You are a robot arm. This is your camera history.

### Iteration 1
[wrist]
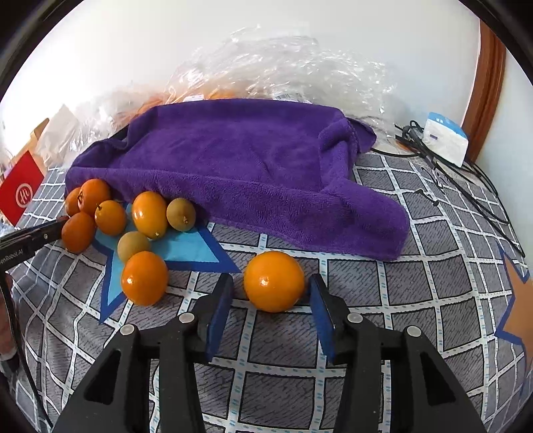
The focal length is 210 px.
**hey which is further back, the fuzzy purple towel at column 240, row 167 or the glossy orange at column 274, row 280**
fuzzy purple towel


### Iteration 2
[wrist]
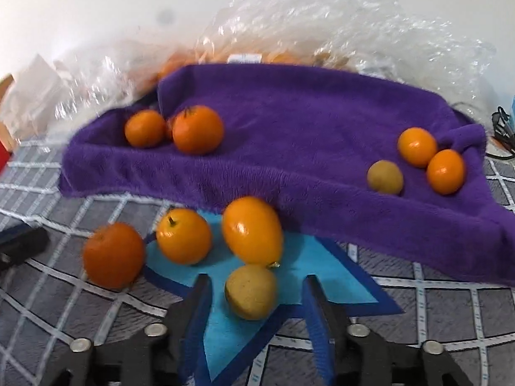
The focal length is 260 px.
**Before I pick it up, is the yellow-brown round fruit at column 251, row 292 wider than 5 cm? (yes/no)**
no

